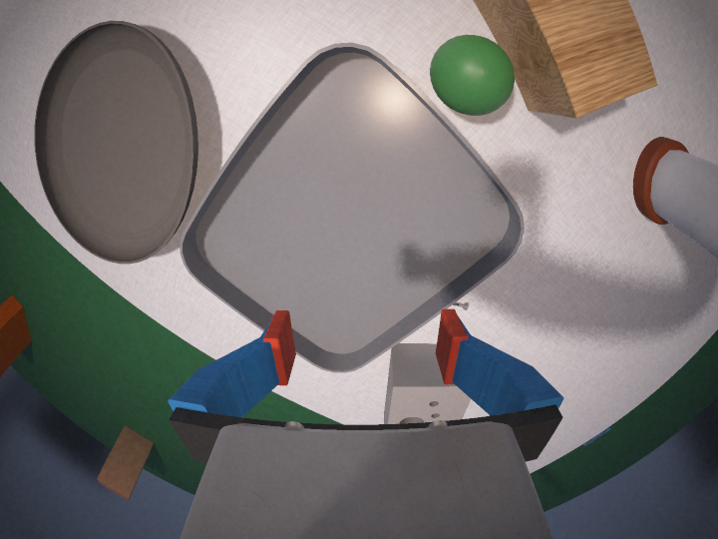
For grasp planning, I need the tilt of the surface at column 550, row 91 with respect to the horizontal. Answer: 90°
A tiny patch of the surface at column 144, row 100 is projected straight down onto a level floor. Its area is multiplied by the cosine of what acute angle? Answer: 0°
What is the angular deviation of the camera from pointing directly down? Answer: 31°
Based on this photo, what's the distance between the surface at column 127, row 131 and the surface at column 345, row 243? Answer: 23.8 cm
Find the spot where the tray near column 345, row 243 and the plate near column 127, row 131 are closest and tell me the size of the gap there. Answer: 0.7 cm
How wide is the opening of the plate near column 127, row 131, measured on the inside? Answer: 23.6 cm
